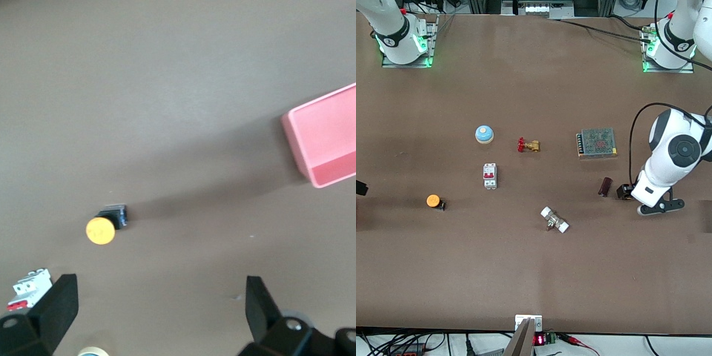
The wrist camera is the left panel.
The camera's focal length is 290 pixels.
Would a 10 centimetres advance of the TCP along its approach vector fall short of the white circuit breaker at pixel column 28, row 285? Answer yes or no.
yes
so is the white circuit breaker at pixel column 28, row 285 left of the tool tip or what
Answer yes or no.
yes
